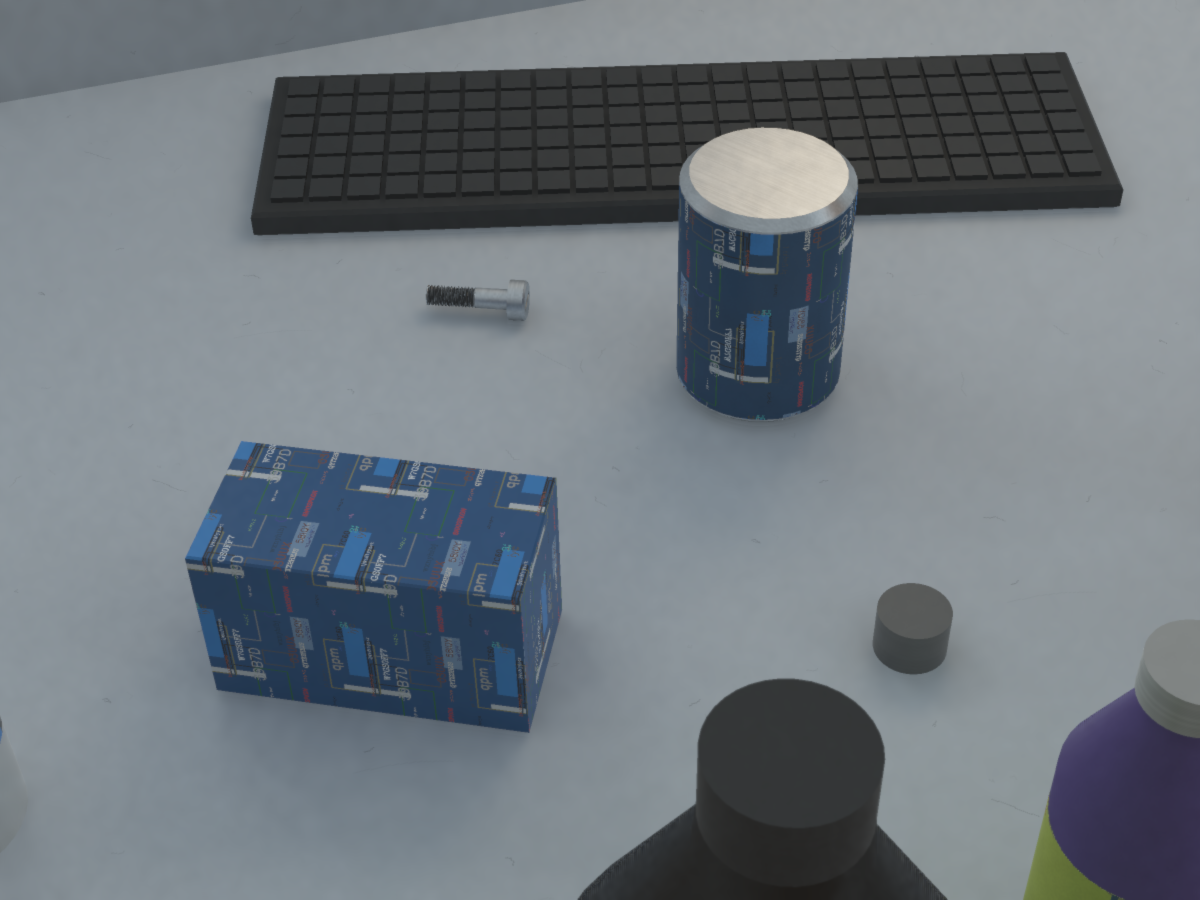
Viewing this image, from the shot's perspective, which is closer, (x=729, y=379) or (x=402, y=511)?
(x=402, y=511)

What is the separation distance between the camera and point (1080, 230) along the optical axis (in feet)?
3.01

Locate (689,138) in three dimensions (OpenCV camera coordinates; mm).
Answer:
(46, -160, 953)

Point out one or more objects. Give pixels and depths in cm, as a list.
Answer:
- cylinder (912, 628): 70.1 cm
- keyboard (650, 128): 96.0 cm

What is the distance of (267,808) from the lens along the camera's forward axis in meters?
0.67

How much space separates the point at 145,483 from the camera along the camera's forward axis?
2.609ft

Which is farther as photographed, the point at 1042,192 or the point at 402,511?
the point at 1042,192

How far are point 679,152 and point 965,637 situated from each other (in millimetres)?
331

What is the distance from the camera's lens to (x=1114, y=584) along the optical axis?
2.438 ft

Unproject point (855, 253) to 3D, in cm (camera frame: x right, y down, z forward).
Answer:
(12.5, -9.6, 90.7)

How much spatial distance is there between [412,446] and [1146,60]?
496 millimetres

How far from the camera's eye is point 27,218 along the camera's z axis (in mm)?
939

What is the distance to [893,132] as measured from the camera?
3.129 feet

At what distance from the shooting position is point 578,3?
108.9 centimetres

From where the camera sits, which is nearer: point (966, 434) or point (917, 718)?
point (917, 718)

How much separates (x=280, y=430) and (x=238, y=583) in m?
0.17

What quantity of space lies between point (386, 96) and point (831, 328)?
31.8 cm

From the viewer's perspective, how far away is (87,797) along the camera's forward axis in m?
0.67
